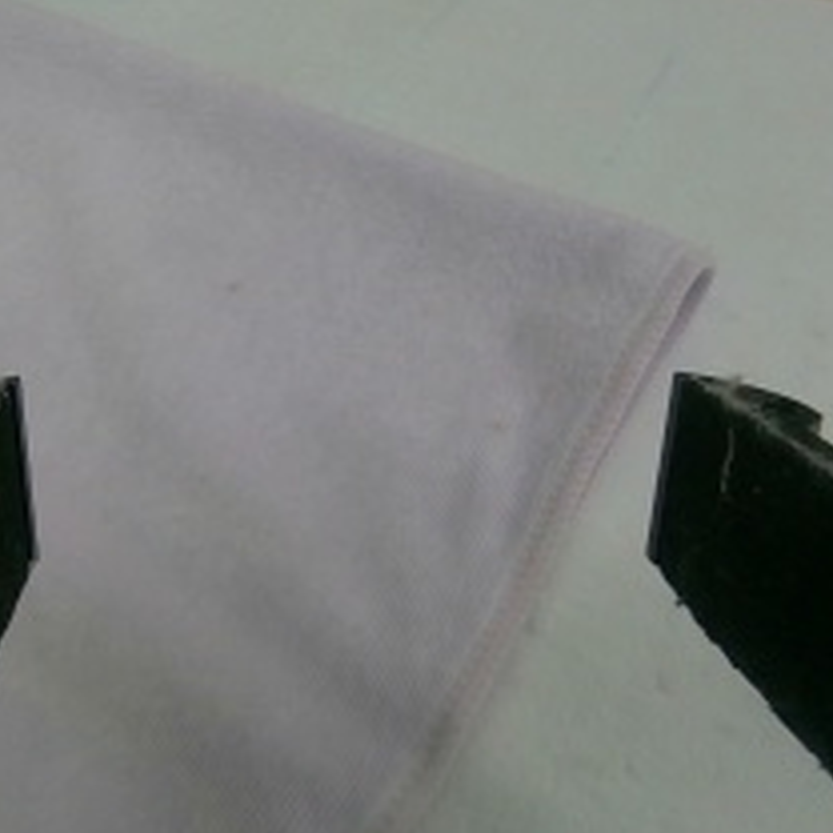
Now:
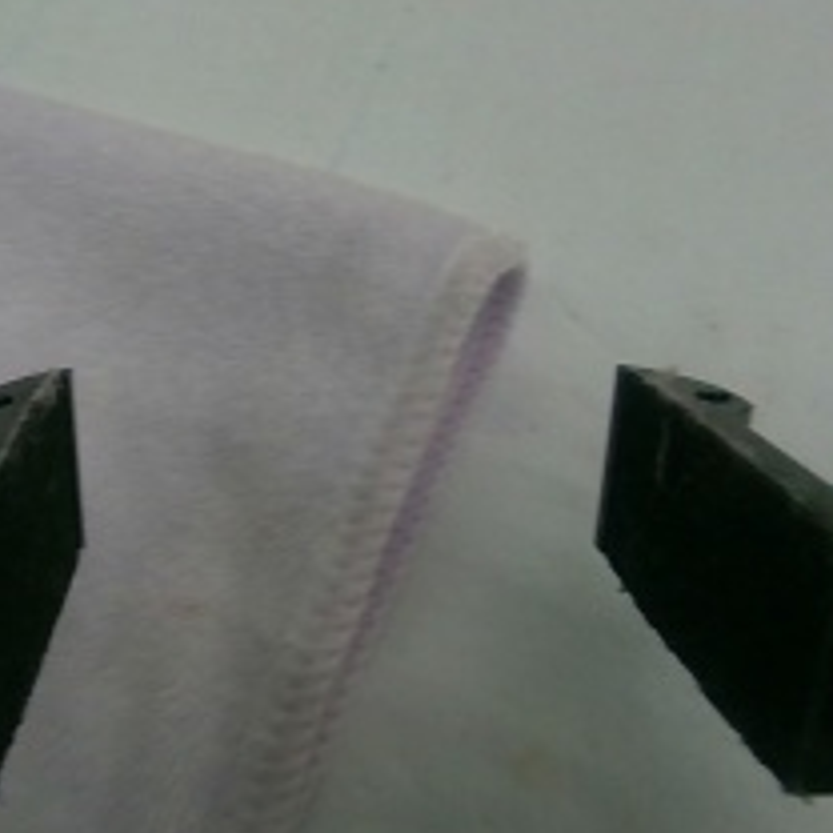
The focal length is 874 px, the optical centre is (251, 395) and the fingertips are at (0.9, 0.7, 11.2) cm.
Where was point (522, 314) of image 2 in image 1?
[700, 309]
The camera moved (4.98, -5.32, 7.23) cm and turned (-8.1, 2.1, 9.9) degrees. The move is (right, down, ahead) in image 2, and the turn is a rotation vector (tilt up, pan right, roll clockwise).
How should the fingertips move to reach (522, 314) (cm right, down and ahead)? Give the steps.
Same point in image 1: (700, 309)
Lens distortion: small
Without the rotation = (700, 309) rotated by (8.1, -2.1, -9.9) degrees = (641, 110)
Disparity in y = 110 - 314 = -204 px
Pixels from centre = 110 - 395 = -285 px
Depth = (focal length * move down - pixels from centre * move ahead) / disparity = (874 * (-5.32) - (-285) * 7.23) / (-204) = (-4649.68 - (-2060.55)) / (-204) = -2589.13 / (-204) = 12.7 cm
Right of the camera = (x - centre x) * depth / focal length = (522 - 251) * 12.7 / 874 = 3.9 cm
Down from the camera = (y - centre y) * depth / focal length = (314 - 395) * 12.7 / 874 = -1.2 cm
From the fingertips = (right, down, depth) - fingertips = (3.9, -1.2, 12.7) - (0.9, 0.7, 11.2) = (3.0, -1.9, 1.5) cm
Is that point where the fingertips would close? no
